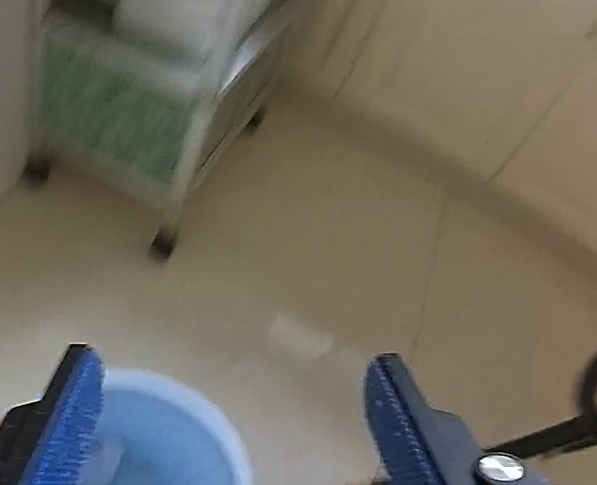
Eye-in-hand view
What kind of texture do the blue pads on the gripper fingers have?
Ridged or bumpy
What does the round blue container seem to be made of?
Plastic
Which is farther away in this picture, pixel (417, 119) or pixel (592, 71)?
pixel (417, 119)
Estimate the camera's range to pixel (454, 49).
1.052 metres
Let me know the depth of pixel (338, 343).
0.945 metres
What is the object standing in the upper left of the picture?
It is a pale shelf cart on small dark wheels.
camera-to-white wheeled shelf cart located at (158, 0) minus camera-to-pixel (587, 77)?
-0.366 metres
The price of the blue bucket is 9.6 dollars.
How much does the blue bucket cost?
9.6 dollars
